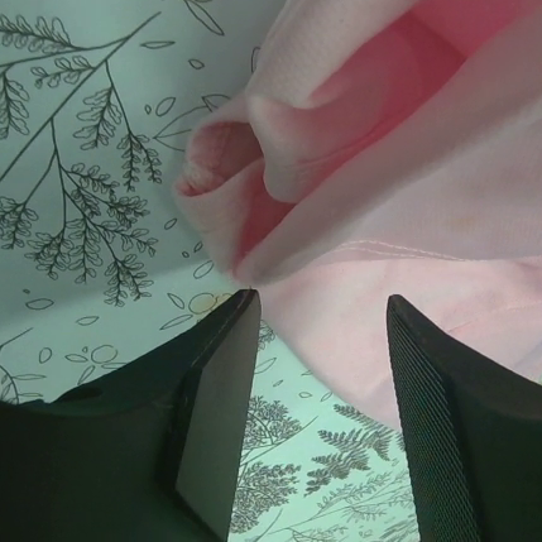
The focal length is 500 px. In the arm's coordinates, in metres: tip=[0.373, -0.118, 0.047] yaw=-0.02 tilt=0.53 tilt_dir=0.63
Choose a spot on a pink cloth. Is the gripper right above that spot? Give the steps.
Pink cloth: pixel (473, 130)
Spot straight below the gripper: (280, 249)
Gap right in the image ≈ 0.005 m
Gap up in the image ≈ 0.068 m
Image right, in the arm's axes = (cos(yaw), sin(yaw)) = (cos(-0.02), sin(-0.02)) = (1.000, -0.020)
Image up, in the arm's axes = (-sin(yaw), cos(yaw)) = (0.020, 1.000)
Move = gap right × image right + gap up × image up = 0.005 × (1.000, -0.020) + 0.068 × (0.020, 1.000) = (0.006, 0.068) m
Goal = tip + move = (0.373, -0.118) + (0.006, 0.068) = (0.379, -0.050) m
Length of the move = √(0.006² + 0.068²) = 0.068 m
Lined up (within 0.02 m)? 0.068 ≥ 0.02, so no
